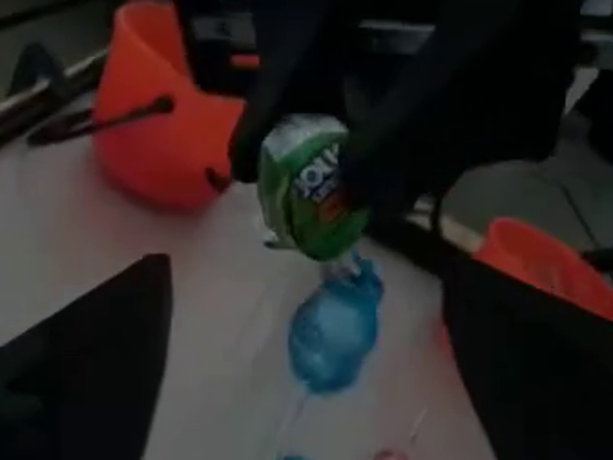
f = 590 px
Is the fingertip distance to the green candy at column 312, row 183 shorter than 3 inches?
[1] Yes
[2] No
1
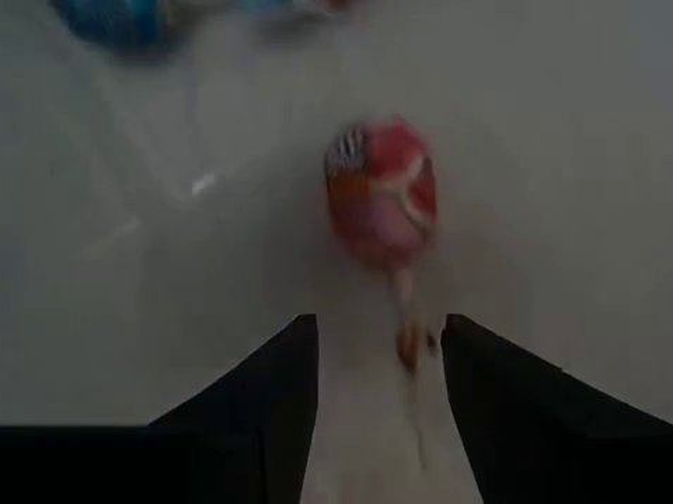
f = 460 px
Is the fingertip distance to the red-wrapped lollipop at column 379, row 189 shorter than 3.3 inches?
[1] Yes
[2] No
1
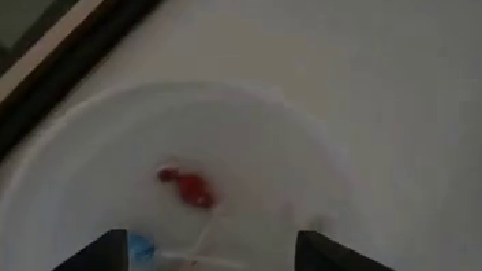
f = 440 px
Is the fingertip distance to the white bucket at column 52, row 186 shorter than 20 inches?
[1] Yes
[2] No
1
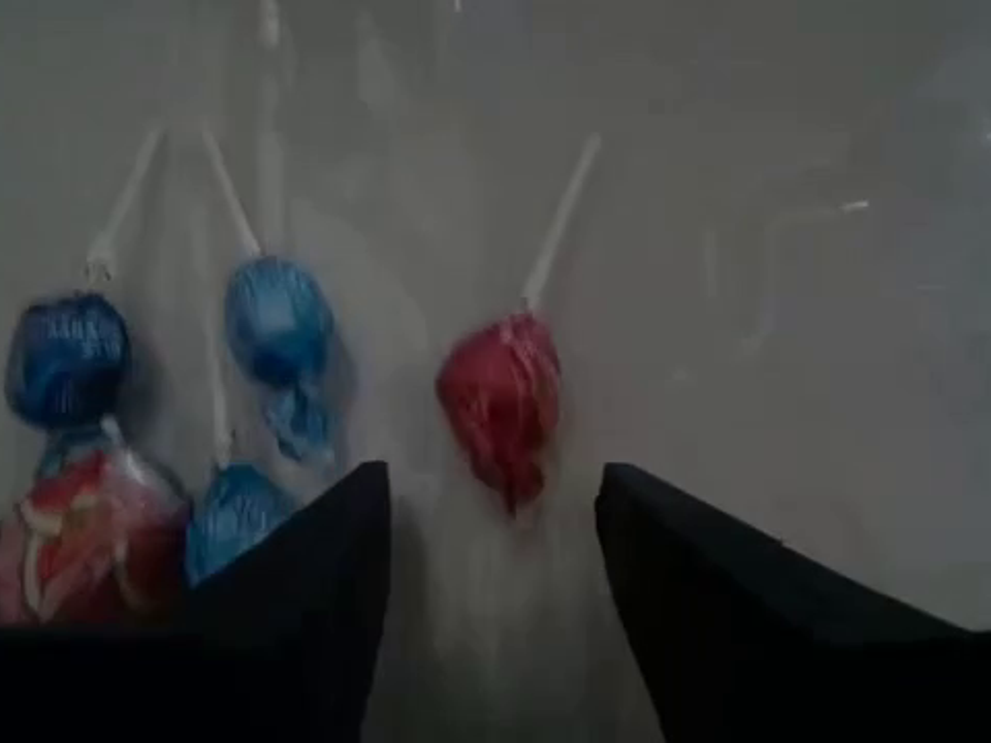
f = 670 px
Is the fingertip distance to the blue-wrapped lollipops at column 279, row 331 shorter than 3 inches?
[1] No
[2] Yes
2
